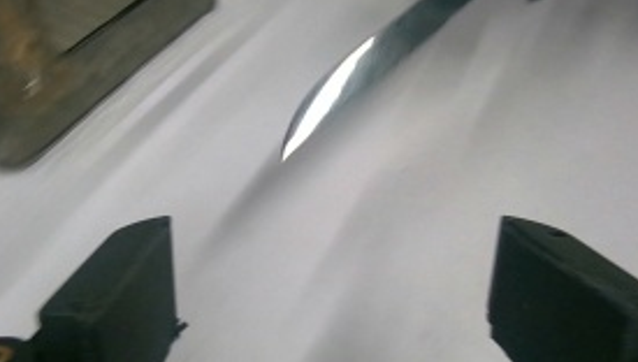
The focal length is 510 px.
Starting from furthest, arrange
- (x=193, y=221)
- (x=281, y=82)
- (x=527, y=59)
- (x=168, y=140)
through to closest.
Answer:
(x=527, y=59)
(x=281, y=82)
(x=168, y=140)
(x=193, y=221)

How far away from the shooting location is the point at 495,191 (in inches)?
8.33

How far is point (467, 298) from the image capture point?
176 mm

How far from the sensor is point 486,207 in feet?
0.67

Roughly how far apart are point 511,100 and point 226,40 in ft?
0.47

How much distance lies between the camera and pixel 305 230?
18.8 cm

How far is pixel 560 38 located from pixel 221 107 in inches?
7.65

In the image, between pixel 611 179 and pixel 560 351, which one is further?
pixel 611 179

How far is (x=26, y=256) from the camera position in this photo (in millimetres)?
168

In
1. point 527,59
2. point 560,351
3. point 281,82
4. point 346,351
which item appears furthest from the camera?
point 527,59

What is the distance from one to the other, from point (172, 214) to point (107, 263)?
0.11 meters

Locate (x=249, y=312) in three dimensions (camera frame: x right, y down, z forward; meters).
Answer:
(-0.023, 0.044, 0.164)

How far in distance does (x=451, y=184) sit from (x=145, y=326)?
15.7cm

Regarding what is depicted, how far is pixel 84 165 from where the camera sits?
19.7cm

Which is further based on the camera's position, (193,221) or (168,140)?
(168,140)

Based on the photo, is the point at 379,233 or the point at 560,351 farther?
the point at 379,233

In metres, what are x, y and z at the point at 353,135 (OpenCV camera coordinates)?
(0.015, -0.019, 0.224)

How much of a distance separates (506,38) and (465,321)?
0.18 meters

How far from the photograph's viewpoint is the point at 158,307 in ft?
0.28

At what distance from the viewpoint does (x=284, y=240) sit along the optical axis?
0.18 meters

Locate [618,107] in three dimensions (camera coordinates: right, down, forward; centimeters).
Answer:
(14.6, -3.5, 25.7)

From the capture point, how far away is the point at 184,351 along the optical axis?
0.15m
